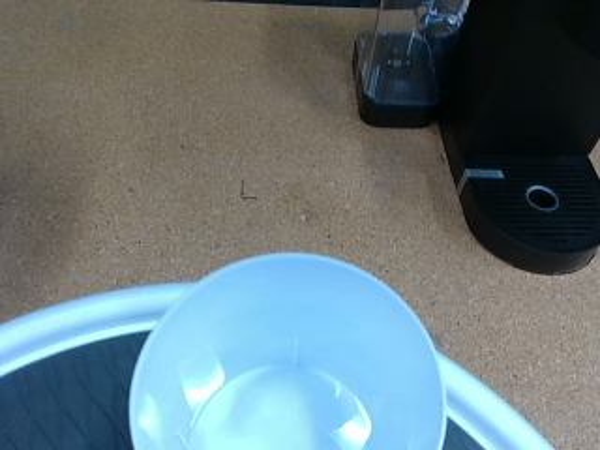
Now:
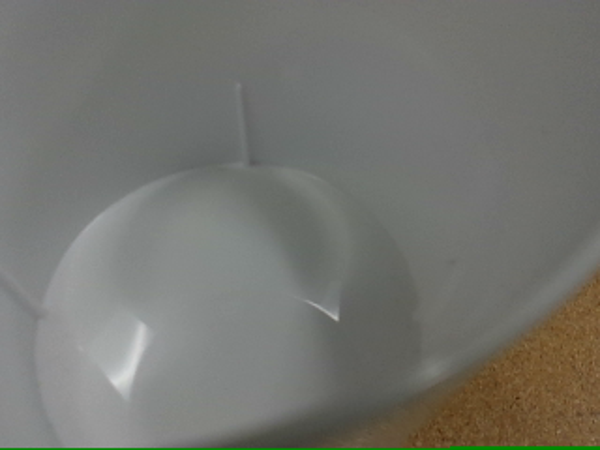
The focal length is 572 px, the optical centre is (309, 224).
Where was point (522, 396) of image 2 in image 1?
out of view
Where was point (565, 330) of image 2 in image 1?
out of view
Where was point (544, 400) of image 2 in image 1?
out of view
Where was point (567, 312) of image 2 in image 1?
out of view
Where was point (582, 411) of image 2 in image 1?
out of view
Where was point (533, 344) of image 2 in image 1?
out of view
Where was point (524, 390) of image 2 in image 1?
out of view
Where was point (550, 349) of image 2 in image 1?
out of view
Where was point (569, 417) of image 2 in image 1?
out of view
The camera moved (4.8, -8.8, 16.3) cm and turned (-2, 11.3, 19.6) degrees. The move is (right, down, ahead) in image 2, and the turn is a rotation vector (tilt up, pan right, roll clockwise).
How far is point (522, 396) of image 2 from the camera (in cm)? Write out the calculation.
Same point in image 1: out of view, so can't triangulate
Estimated depth: about 31.4 cm
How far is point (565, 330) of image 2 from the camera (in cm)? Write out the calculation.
Same point in image 1: out of view, so can't triangulate
Estimated depth: about 33.9 cm
